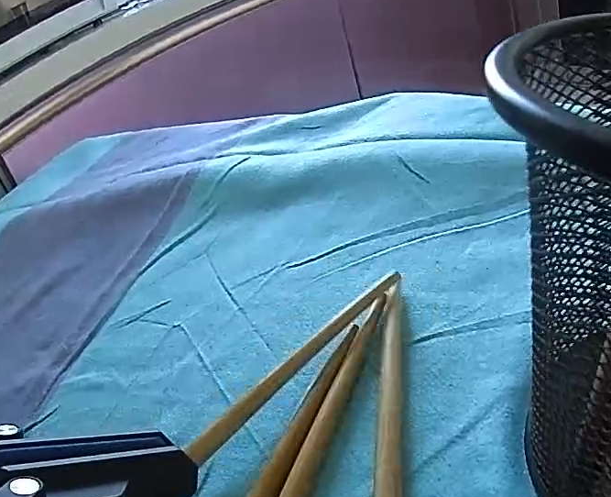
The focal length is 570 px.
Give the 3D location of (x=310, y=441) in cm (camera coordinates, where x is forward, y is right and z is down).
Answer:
(13.4, 0.1, 4.8)

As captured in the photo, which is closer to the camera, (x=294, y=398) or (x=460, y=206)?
(x=294, y=398)

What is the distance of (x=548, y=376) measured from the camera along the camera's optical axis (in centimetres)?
9.6

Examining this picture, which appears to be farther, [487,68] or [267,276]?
[267,276]

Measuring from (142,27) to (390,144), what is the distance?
22.22 inches

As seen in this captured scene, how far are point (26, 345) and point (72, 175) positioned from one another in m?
0.21

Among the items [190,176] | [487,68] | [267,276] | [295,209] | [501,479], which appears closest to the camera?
[487,68]

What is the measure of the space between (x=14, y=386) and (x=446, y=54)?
144.7 cm

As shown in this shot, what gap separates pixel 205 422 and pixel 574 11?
7.351 feet

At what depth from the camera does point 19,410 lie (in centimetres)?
18.9

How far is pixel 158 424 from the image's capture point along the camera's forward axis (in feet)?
0.53

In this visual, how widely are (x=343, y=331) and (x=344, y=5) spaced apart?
999mm

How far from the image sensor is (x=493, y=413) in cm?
12.9

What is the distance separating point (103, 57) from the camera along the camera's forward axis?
2.126 feet

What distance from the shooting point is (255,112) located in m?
0.88

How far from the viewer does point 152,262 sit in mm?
240

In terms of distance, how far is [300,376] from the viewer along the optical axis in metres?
0.16

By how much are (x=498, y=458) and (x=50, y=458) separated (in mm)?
107

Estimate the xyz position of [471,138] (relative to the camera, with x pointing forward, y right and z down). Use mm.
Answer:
(241, 71, -51)

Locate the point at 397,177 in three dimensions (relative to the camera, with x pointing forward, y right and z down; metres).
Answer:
(0.228, 0.036, -0.030)

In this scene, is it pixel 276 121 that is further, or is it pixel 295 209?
pixel 276 121

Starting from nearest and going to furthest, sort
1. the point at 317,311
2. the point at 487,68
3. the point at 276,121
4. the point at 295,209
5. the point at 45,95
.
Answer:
the point at 487,68, the point at 317,311, the point at 295,209, the point at 276,121, the point at 45,95

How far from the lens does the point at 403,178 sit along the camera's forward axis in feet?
0.75
